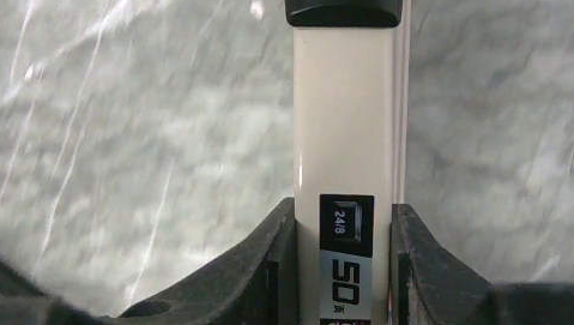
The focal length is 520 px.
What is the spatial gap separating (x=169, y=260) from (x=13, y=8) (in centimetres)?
9.7

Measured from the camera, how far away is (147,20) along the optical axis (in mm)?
176

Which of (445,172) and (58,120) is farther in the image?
(58,120)

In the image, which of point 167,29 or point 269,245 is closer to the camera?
point 269,245

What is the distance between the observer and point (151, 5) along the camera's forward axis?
0.576ft

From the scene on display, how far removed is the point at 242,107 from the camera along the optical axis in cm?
17.1

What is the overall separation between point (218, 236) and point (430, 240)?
3.37 inches

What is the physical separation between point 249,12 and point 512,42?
84 mm

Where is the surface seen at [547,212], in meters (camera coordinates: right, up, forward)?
(0.082, -0.016, 0.153)

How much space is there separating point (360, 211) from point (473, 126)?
0.184 ft

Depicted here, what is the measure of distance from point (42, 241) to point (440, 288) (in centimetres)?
15.0

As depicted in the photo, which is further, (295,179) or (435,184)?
(435,184)

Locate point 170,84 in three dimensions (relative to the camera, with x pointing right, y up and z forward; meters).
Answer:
(-0.037, 0.025, 0.176)

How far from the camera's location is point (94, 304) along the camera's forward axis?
0.186m

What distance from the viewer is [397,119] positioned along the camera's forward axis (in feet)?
0.407

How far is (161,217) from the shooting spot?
180 millimetres

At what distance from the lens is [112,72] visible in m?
0.180

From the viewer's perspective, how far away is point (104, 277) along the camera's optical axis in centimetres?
18.5

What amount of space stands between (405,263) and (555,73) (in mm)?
88

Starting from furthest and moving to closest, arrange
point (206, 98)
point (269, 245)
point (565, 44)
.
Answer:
point (206, 98)
point (565, 44)
point (269, 245)

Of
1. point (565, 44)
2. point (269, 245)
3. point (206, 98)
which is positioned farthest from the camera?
point (206, 98)

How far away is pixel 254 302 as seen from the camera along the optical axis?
0.328ft

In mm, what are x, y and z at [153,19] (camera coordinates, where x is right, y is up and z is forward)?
(-42, 46, 176)
